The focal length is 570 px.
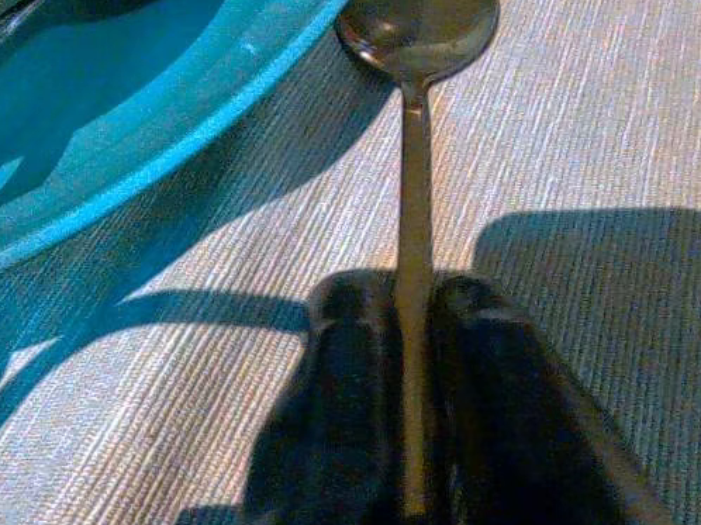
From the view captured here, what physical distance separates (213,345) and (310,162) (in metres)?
0.043

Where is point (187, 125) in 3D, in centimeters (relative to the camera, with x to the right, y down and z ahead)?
(-2.3, -1.9, 8.1)

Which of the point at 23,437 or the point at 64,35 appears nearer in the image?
the point at 23,437

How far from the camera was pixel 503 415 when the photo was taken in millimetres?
64

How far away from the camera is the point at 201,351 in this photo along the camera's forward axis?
10.3 cm

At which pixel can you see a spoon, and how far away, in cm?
(420, 7), 12.8 cm

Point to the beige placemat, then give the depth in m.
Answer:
[646, 107], 0.124 m

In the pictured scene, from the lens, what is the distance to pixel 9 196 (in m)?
0.112

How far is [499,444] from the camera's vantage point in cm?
6.2

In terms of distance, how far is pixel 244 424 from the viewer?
9.6 centimetres

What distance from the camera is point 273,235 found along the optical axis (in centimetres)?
11.3

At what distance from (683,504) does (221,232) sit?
0.305 feet

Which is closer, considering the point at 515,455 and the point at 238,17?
the point at 515,455

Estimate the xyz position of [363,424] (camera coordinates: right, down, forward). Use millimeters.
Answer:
(1, 18, 64)

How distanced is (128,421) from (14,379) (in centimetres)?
2.5

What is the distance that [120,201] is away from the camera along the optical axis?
75 millimetres

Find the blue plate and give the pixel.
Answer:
(197,107)

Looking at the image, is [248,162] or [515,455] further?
[248,162]

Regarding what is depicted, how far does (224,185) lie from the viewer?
0.389 ft

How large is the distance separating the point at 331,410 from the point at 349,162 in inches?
2.61
